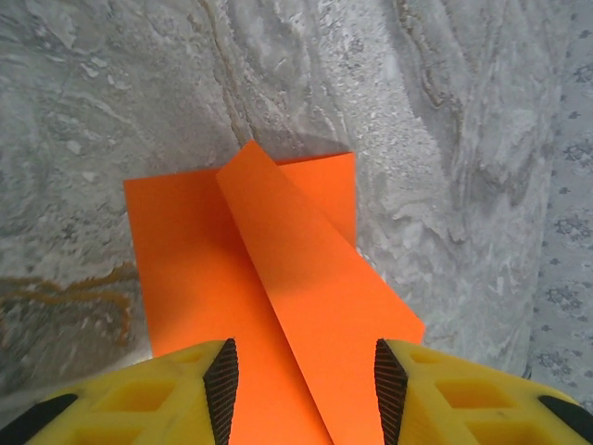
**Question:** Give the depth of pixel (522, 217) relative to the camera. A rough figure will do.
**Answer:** ~42 centimetres.

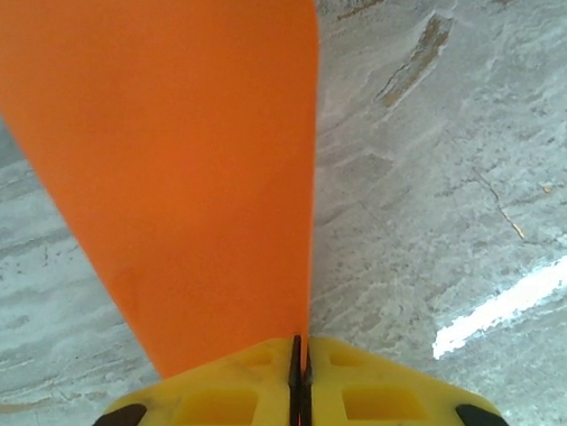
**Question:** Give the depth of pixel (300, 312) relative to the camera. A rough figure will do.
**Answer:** ~11 centimetres.

